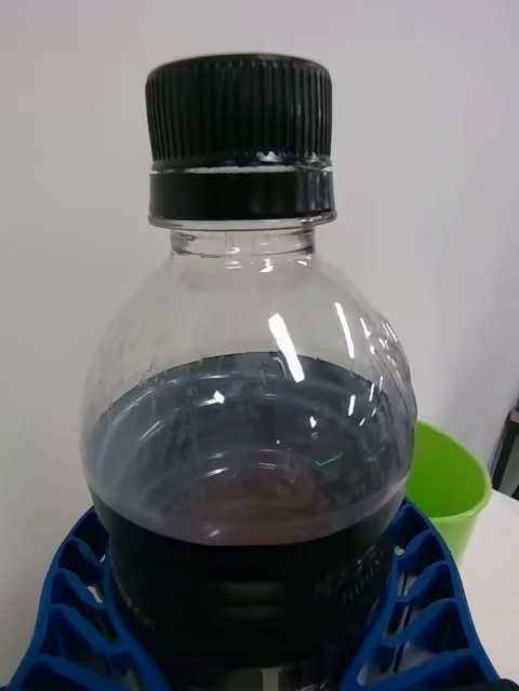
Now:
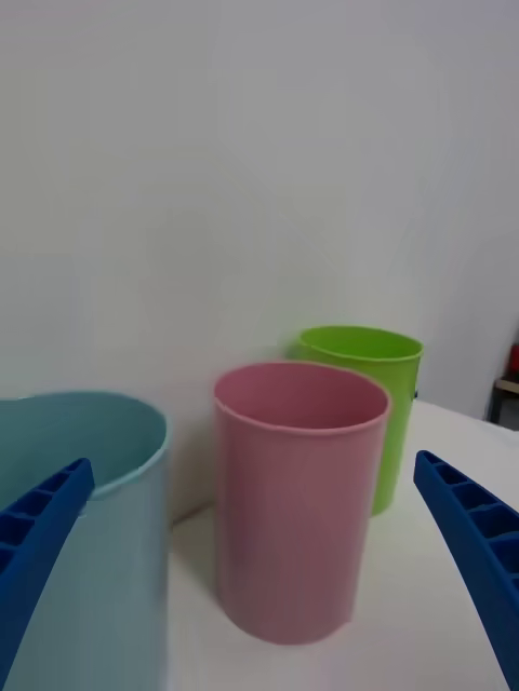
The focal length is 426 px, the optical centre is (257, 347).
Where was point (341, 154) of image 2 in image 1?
[367, 154]
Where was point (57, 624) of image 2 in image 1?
out of view
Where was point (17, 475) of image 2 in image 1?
out of view
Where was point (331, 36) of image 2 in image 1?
out of view
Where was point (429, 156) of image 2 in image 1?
[480, 155]
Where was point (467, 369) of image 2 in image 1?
[485, 410]
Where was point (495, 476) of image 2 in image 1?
out of view
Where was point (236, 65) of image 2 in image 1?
out of view
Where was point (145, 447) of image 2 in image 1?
out of view
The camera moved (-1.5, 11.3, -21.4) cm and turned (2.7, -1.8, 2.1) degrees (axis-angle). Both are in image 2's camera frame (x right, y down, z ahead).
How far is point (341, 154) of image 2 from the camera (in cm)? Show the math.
Match in image 1: (367, 154)
Lens distortion: small
Corrected for the turn = (367, 154) rotated by (-2.7, 1.8, -2.1) degrees = (372, 172)
Parallax in x = 372 - 341 = 31 px
Pixels from centre = 372 - 257 = 115 px
Depth = (focal length × move right - pixels from centre × move ahead) / parallax = (426 × (-1.5) - 115 × (-21.4)) / 31 = (-639 - (-2461)) / 31 = 1822 / 31 = 58.8 cm
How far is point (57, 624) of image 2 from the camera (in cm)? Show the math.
Match in image 1: out of view, so can't triangulate
Estimated depth ≈ 25.3 cm
